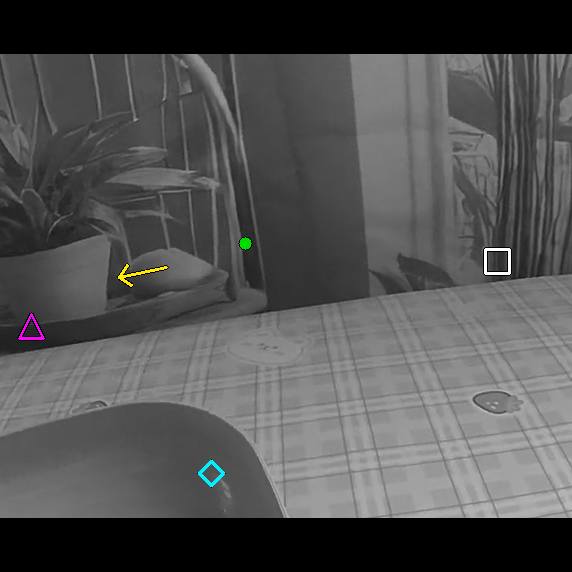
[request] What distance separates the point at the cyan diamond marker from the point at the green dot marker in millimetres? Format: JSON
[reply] {"answer_mm": 446}
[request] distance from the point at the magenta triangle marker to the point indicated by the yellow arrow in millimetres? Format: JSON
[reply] {"answer_mm": 120}
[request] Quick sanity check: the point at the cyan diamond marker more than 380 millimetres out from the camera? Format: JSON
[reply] {"answer": false}
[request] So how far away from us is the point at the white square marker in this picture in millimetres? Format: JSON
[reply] {"answer_mm": 617}
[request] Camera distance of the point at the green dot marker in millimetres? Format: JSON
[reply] {"answer_mm": 606}
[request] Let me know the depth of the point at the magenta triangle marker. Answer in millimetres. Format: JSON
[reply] {"answer_mm": 607}
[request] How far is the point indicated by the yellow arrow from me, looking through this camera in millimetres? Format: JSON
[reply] {"answer_mm": 597}
